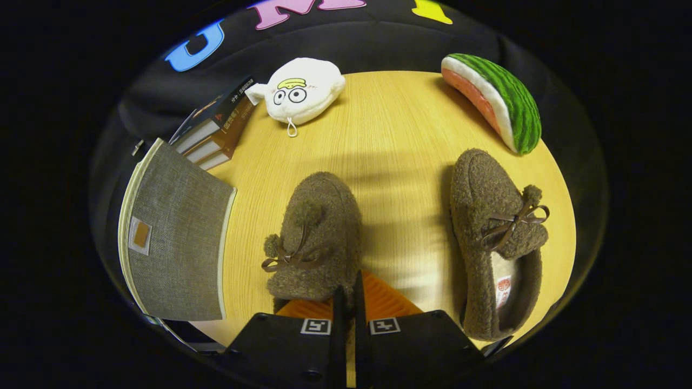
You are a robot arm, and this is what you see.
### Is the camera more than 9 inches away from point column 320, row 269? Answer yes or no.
No

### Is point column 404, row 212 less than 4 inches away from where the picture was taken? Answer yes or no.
No

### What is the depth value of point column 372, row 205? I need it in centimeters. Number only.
21.1

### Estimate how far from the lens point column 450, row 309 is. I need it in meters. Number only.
0.136

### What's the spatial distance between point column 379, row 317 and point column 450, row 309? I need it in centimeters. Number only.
13.1

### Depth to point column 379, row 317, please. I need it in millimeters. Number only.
74

